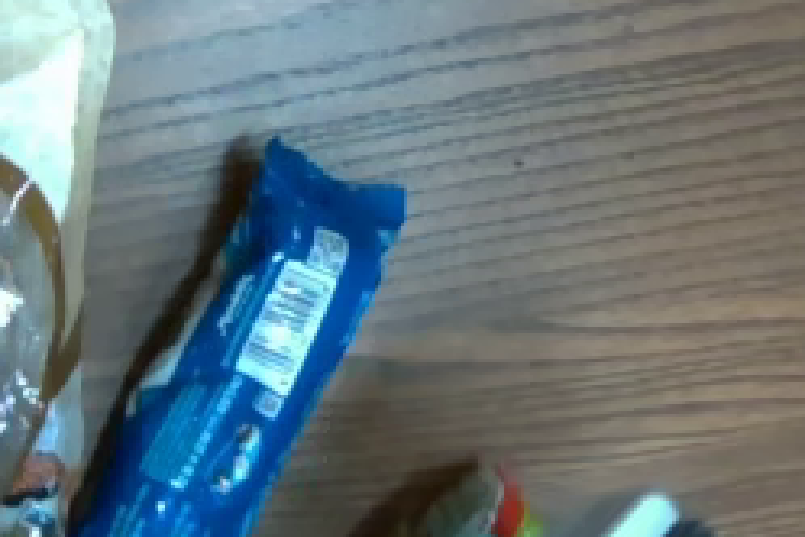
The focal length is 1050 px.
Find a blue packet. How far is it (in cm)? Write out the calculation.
Position in the image: (224, 396)
Edge pixels: (128, 418), (266, 488)
Span in pixels = √((266 − 128)² + (488 − 418)²) = 155 px
Actual span ≈ 4.4 cm
Distance = focal length × actual span ÷ span in pixels = 1050 × 4.4 ÷ 155 = 29.8 cm
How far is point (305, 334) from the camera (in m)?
0.30
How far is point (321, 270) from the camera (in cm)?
29.6
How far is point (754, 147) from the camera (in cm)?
40.1
